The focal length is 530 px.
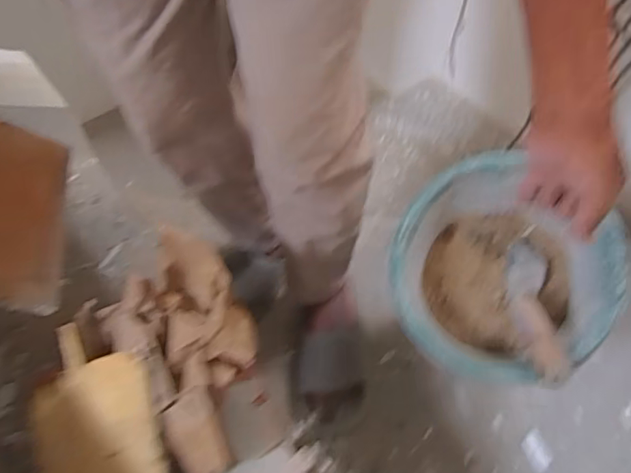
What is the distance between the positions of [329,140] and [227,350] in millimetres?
234

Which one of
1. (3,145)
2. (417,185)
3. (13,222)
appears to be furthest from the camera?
(417,185)

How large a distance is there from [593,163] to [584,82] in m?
0.07

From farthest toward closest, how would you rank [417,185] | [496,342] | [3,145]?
[417,185] > [496,342] > [3,145]

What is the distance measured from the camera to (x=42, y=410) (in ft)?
1.81

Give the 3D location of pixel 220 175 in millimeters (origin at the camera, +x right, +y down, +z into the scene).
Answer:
(-115, -74, 640)

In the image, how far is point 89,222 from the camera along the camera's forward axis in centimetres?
73.6

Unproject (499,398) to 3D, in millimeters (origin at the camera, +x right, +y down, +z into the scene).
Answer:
(271, 238, 779)

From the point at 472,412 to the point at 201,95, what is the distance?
1.917 ft

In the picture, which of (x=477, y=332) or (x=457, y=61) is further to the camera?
(x=457, y=61)

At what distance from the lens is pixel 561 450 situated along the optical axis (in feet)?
2.49

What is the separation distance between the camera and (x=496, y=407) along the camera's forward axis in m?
0.78

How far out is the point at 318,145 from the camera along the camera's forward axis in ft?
1.58

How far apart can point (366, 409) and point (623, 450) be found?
0.36 meters

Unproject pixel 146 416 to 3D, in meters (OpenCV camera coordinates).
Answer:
(-0.167, 0.177, 0.523)

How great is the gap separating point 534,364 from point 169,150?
458 millimetres

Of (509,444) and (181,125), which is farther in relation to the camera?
(509,444)

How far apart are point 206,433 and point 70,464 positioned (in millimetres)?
152

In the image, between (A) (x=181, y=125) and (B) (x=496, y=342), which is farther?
(B) (x=496, y=342)

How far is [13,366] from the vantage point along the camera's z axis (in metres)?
0.65

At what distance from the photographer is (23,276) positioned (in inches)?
19.26

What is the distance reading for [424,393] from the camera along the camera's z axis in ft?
2.62

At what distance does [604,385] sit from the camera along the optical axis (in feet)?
2.73
